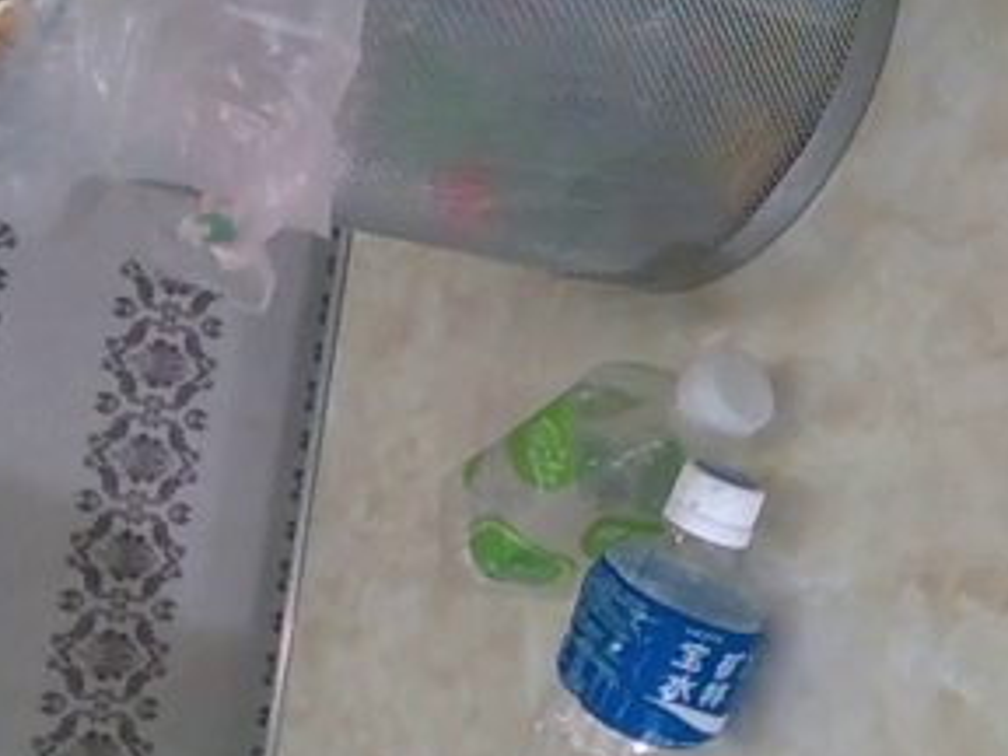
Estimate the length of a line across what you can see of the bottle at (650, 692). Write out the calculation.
Real size ≈ 6.1 cm
Endpoints: (556, 659), (724, 719)
Apparent size = √((724 - 556)² + (719 - 659)²) = 178 px
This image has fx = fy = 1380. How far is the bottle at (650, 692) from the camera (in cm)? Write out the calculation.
Distance = focal length · real size / apparent size = 1380 · 6.1 / 178 = 47.3 cm
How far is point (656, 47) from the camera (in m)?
0.449
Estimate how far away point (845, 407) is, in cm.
48.3
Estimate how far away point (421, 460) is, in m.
0.713
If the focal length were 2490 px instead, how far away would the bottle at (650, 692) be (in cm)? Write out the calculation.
Distance = focal length · real size / apparent size = 2490 · 6.1 / 178 = 85.3 cm
